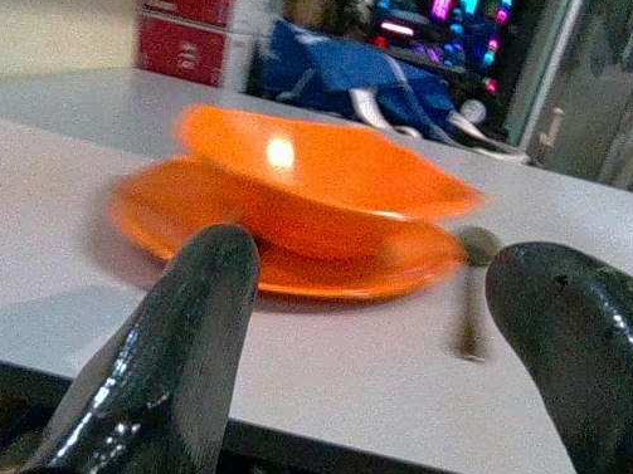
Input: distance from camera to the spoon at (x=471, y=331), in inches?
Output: 11.1 inches
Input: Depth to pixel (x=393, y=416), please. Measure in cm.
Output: 20.7 centimetres
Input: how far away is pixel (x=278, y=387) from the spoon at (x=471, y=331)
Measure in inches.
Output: 5.0 inches
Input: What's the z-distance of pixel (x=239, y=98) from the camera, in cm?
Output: 82.9 centimetres
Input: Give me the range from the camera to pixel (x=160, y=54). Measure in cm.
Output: 87.5 centimetres
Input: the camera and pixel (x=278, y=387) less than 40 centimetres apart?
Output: yes
